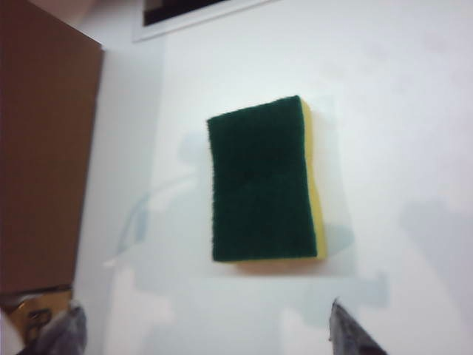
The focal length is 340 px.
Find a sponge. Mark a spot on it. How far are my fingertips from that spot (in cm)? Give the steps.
Where the fingertips would meet: pixel (209, 307), depth ≈ 9.6 cm
Sponge: pixel (265, 189), depth ≈ 21.6 cm
Forward = object depth - fingertip depth = 21.6 - 9.6 = 12.0 cm
Right of the fingertips ≈ 2.5 cm
Down from the fingertips ≈ -2.9 cm
Straight-line distance = √(forward² + right² + down²) = √(12.0² + 2.5² + (-2.9)²) = 12.6 cm
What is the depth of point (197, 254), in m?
0.261
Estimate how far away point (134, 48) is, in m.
0.331
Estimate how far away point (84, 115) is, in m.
0.322
